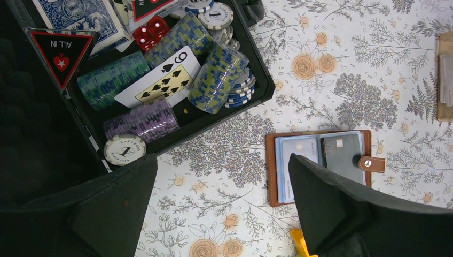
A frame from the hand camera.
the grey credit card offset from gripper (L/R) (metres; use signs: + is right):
0.169
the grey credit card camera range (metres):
0.334
